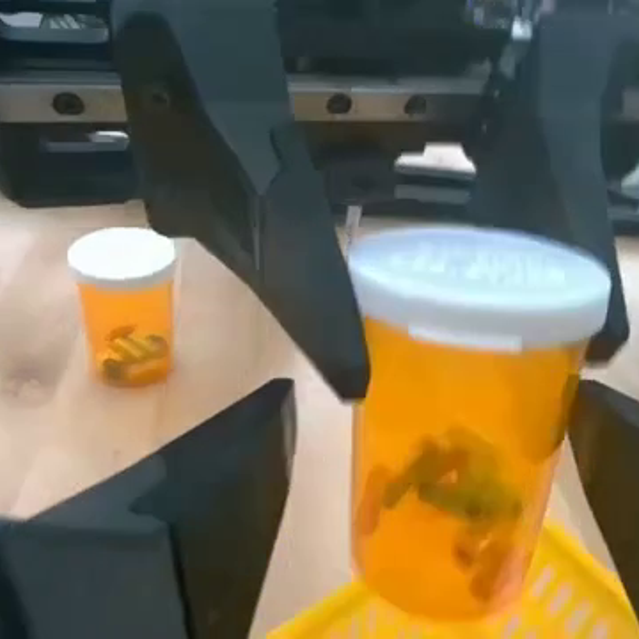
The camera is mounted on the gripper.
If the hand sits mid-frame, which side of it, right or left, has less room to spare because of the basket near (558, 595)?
Right.
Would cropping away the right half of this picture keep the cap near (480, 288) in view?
No.
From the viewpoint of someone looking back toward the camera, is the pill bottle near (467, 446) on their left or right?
Left.
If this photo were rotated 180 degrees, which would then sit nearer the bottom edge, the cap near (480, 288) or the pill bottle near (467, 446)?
The cap.
